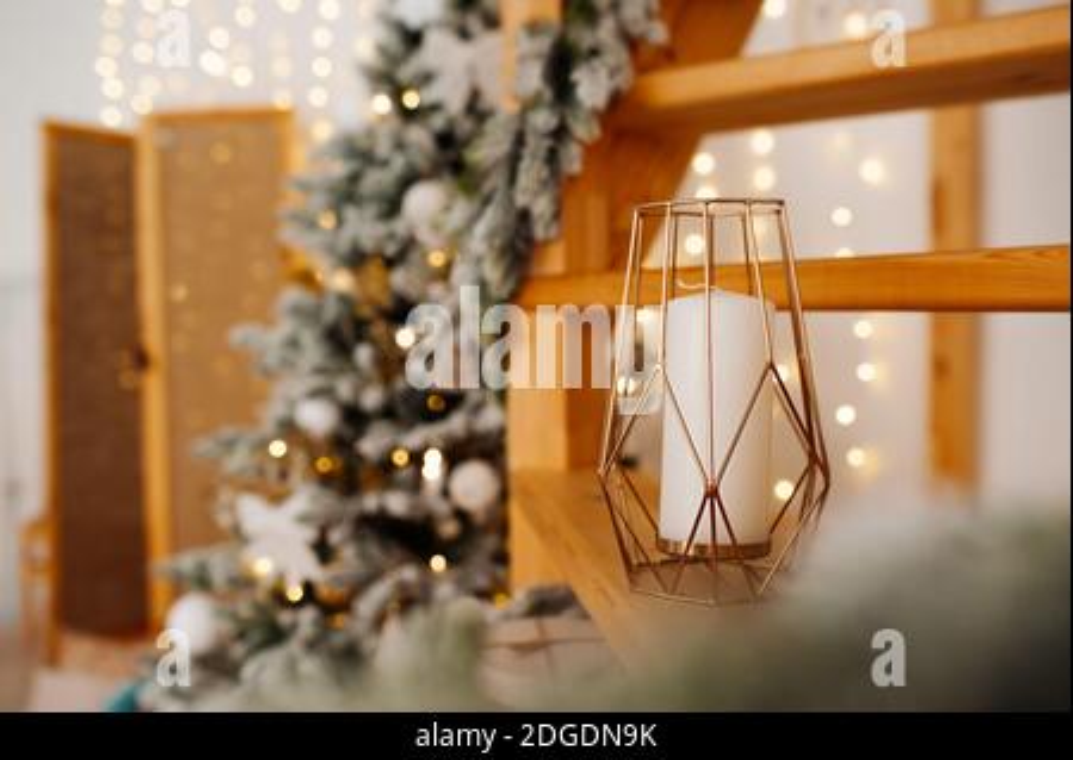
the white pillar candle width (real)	2.4 inches.
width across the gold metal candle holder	5.1 inches.
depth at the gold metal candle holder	39.1 inches.
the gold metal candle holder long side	9.9 inches.
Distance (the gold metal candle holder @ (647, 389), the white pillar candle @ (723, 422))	2.1 inches.
